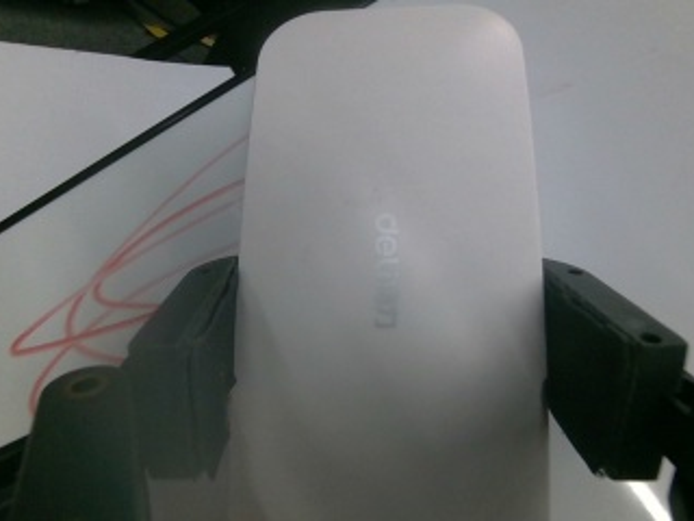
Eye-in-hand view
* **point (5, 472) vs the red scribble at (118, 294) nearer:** Point (5, 472)
